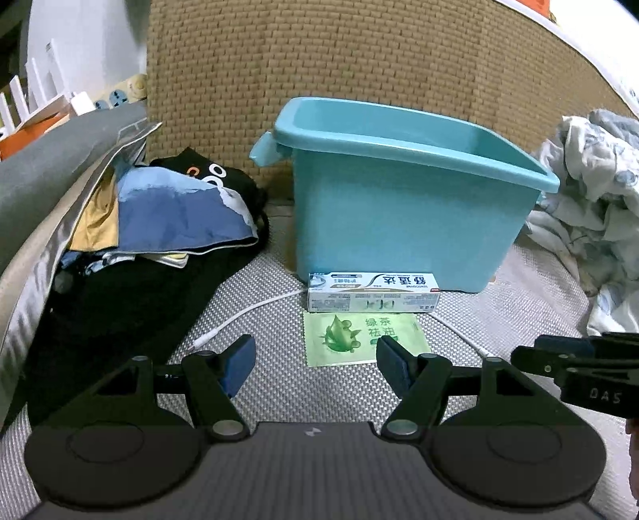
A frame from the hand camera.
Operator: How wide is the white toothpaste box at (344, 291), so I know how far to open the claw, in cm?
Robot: around 3.6 cm
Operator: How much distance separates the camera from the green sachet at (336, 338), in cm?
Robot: around 24.5 cm
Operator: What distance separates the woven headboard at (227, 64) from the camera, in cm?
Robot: around 35.6 cm
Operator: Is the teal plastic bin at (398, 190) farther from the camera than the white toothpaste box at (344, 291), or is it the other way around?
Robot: the white toothpaste box
